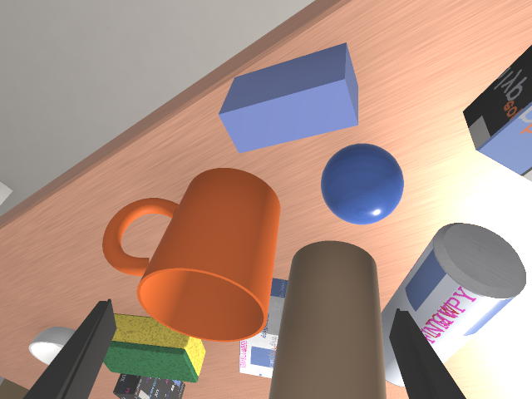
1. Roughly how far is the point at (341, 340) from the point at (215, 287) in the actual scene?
86 mm.
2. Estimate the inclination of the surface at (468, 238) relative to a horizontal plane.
90 deg.
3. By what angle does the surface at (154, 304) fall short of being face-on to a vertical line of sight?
88 deg.
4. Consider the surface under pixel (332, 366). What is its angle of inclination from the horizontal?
90 deg.
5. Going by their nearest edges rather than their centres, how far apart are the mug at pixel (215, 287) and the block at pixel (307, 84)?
40 mm.
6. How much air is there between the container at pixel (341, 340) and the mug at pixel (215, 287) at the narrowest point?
23 mm.
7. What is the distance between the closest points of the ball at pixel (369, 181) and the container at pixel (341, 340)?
50 mm.
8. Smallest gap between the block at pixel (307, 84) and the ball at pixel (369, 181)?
24 mm.
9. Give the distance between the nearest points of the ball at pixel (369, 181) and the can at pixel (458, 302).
39 mm.
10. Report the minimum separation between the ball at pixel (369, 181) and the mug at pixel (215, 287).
37 mm.
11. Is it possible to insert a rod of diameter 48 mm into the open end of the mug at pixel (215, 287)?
Yes.
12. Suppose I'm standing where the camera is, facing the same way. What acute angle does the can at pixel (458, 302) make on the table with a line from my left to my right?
81 deg.
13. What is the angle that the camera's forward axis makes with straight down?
45 deg.
